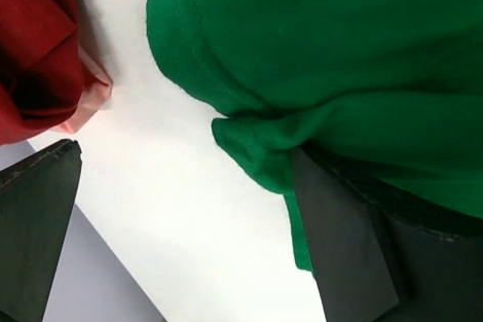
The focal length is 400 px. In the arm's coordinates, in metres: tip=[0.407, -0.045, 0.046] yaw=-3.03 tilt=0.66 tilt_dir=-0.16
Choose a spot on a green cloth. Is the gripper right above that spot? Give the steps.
Green cloth: pixel (350, 24)
Where the gripper would land: (203, 125)
Offset right in the image ≈ 0.043 m
Offset up in the image ≈ 0.058 m
Image right, in the arm's axes = (cos(yaw), sin(yaw)) = (cos(-3.03), sin(-3.03)) = (-0.994, -0.111)
Image up, in the arm's axes = (-sin(yaw), cos(yaw)) = (0.111, -0.994)
Move = offset right · image right + offset up · image up = 0.043 · (-0.994, -0.111) + 0.058 · (0.111, -0.994) = (-0.036, -0.062) m
Goal = tip + move = (0.407, -0.045) + (-0.036, -0.062) = (0.371, -0.107) m
Distance to move = √((-0.036)² + (-0.062)²) = 0.072 m
Lined up (within 0.02 m)? 0.072 ≥ 0.02, so no
